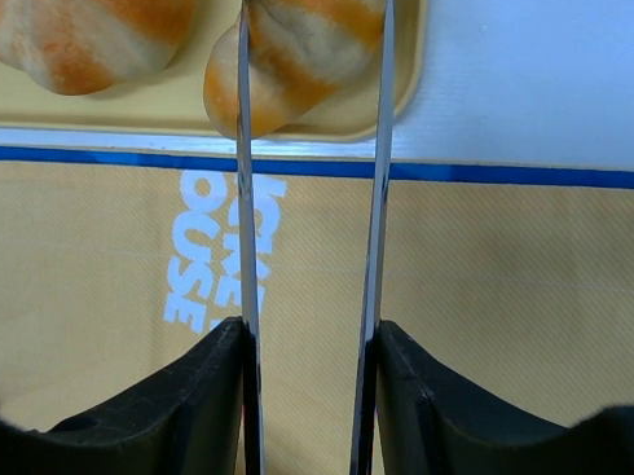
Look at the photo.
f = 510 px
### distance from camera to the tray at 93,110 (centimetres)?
Approximately 26.1 cm

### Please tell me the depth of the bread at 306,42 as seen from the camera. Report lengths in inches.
Approximately 7.5 in

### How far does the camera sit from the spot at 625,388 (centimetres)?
Approximately 22.7 cm

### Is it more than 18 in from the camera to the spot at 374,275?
No

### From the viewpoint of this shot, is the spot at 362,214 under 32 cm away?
Yes

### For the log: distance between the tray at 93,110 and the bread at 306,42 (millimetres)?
Approximately 131 mm

